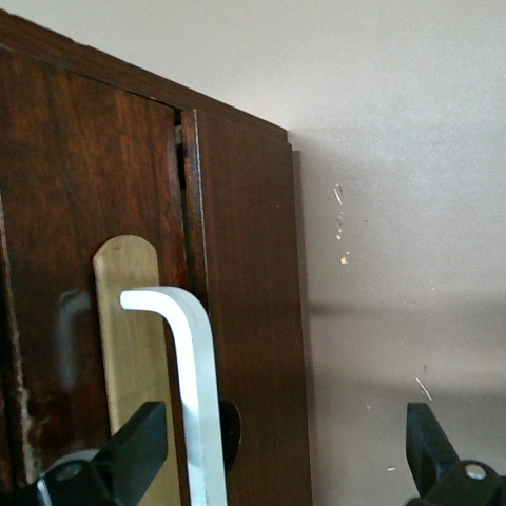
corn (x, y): not in this picture
